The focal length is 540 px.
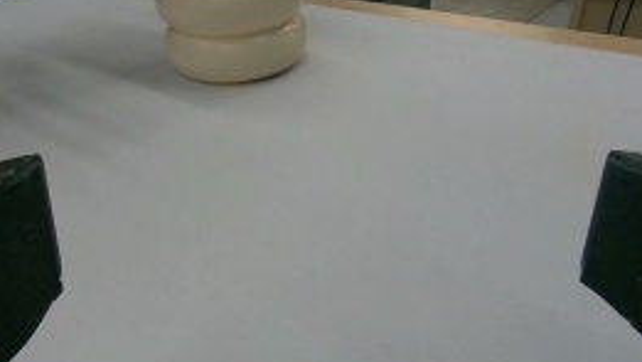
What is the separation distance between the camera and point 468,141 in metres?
0.287

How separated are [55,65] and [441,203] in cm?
32.7

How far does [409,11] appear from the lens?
550mm

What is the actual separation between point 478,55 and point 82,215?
289 mm

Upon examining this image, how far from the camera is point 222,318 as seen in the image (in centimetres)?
18.7

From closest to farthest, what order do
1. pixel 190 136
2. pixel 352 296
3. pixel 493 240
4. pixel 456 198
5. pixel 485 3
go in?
1. pixel 352 296
2. pixel 493 240
3. pixel 456 198
4. pixel 190 136
5. pixel 485 3

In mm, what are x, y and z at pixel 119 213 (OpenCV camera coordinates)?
(-93, 15, 240)

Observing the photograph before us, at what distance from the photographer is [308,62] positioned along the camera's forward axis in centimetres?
39.1

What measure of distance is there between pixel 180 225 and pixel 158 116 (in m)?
0.115

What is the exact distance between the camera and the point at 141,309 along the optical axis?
0.191m

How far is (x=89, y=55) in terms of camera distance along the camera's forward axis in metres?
0.422

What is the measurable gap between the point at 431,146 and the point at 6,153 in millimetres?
235

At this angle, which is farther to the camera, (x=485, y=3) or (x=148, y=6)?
(x=485, y=3)

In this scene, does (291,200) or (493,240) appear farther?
(291,200)

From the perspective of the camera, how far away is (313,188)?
25.4 centimetres

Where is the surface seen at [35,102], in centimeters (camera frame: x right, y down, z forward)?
(-19.4, -5.3, 34.7)

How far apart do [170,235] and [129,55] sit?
0.807ft

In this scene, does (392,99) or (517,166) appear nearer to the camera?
(517,166)

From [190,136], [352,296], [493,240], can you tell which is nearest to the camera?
[352,296]

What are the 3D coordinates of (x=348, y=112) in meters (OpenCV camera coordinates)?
(0.016, -0.041, 0.322)

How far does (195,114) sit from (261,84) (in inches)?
2.23

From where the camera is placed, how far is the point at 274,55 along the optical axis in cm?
35.7

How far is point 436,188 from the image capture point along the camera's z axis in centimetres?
25.2
